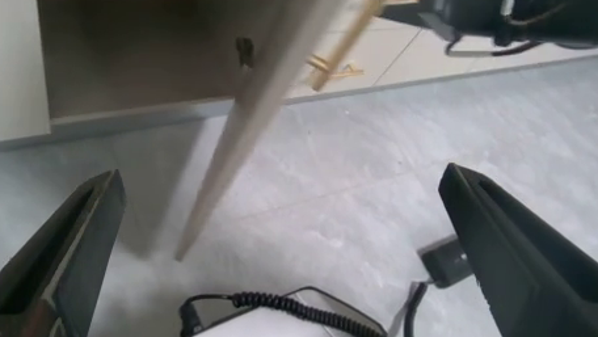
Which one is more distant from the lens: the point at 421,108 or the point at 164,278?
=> The point at 421,108.
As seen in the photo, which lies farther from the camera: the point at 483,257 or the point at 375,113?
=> The point at 375,113.
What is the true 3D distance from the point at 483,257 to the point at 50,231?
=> 12.1 centimeters.
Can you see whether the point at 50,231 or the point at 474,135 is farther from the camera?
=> The point at 474,135.
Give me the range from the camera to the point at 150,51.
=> 82.4 centimeters.
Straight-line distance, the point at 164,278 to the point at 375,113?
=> 74.1 centimeters.
